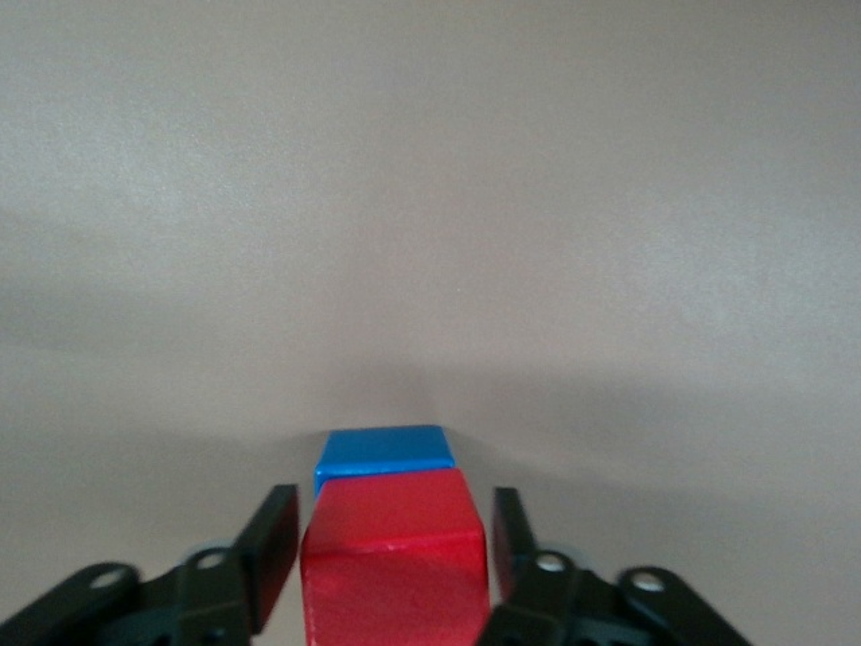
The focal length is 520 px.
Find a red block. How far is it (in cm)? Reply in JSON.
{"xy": [394, 572], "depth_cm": 13.3}
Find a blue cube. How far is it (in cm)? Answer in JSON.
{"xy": [382, 451], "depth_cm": 19.3}
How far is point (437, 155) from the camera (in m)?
0.219
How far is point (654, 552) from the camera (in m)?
0.238
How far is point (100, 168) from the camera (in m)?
0.208
